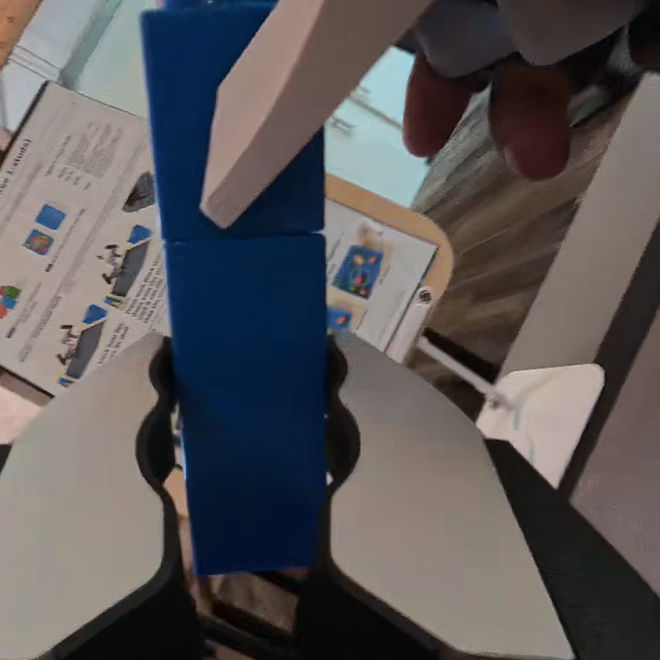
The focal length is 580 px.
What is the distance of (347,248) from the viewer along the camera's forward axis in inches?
21.29

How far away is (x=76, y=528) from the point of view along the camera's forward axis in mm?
72

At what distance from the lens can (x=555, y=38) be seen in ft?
0.343

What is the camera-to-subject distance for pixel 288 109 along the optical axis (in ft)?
0.296

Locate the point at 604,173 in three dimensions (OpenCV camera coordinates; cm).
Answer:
(30.0, -17.1, 72.7)

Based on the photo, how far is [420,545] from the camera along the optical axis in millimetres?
76

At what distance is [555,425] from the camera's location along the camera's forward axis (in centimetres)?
53.8

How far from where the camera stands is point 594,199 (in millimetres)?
715

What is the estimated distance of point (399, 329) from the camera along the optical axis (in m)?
0.522

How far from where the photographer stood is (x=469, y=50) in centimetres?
13.2
